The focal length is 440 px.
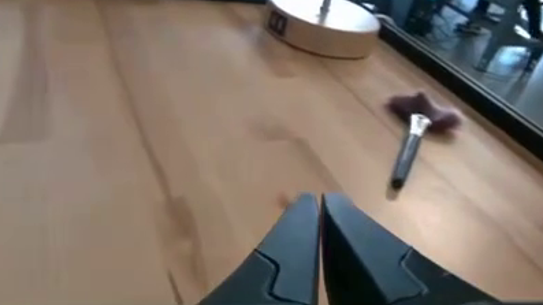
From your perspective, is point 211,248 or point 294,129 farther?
point 294,129

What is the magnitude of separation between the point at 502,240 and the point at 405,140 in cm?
11.1

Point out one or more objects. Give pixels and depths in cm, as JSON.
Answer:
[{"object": "pale wooden slatted table", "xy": [55, 103], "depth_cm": 31.7}]

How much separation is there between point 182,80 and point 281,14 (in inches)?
6.65

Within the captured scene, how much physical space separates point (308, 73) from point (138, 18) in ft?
0.62

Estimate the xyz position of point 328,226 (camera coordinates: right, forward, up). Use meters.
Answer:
(0.012, 0.089, -0.015)

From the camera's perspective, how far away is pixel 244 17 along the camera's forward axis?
543 mm

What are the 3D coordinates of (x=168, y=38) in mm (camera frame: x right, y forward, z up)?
(-102, 443, 114)

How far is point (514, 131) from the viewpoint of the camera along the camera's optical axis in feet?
1.41

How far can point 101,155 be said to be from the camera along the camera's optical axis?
0.932ft

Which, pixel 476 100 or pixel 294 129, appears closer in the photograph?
pixel 294 129

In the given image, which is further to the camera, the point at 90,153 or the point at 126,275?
the point at 90,153

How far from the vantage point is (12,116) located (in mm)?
295

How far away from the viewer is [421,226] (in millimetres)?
295

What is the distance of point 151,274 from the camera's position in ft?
0.73

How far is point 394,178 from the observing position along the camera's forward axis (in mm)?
324

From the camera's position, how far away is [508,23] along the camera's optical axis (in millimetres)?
3002

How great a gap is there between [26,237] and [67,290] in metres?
0.04
